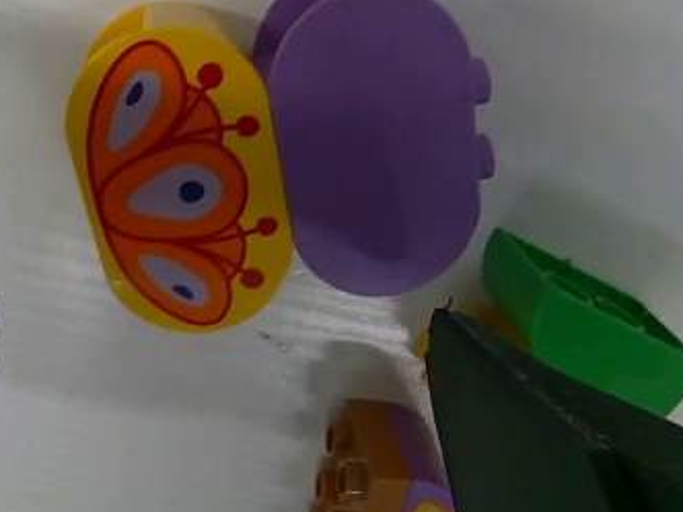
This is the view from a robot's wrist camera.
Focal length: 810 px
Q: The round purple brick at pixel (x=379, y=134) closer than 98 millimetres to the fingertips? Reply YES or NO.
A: YES.
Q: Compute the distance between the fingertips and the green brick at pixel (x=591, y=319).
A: The Euclidean distance from the gripper fingertips to the green brick at pixel (x=591, y=319) is 88 millimetres.
